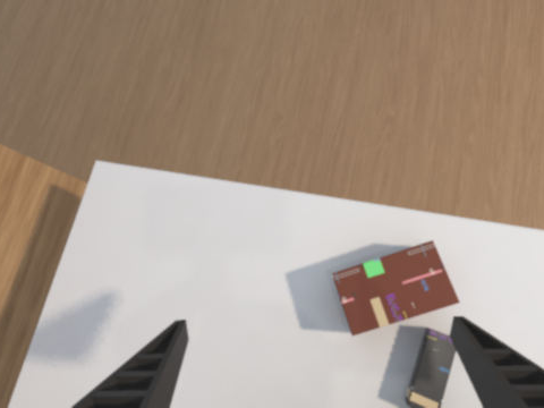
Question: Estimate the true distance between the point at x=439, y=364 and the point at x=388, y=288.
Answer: 2.6 inches

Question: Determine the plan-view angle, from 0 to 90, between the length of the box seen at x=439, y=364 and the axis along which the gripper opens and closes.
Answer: 68 degrees

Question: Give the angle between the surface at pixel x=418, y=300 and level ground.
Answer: 0 degrees

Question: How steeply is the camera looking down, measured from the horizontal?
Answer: 69 degrees

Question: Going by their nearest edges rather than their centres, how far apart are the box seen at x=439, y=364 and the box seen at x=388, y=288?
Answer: 0.5 inches

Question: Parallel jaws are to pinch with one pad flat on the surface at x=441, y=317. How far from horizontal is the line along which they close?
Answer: 90 degrees

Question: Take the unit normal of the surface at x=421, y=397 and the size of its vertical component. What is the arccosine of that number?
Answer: 0 degrees

